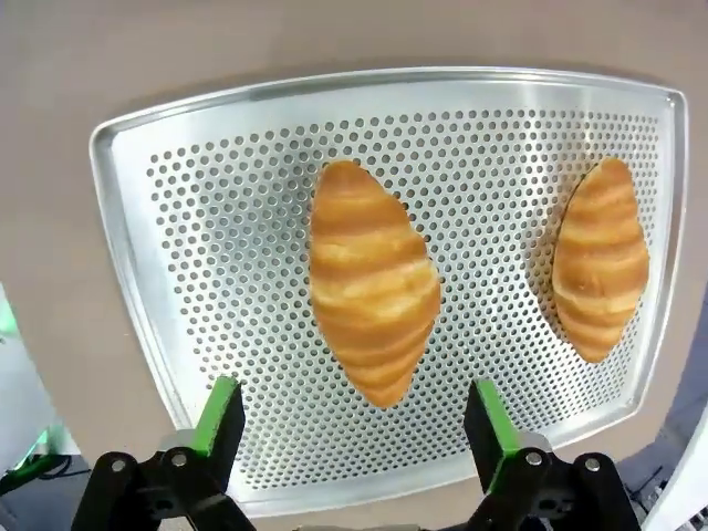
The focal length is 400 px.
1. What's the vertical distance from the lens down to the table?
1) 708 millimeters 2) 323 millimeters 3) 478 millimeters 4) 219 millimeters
4
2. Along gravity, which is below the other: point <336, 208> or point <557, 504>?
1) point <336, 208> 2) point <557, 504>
1
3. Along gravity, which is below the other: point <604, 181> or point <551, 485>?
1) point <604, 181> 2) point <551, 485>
1
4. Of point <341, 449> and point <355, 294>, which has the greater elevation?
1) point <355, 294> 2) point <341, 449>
1
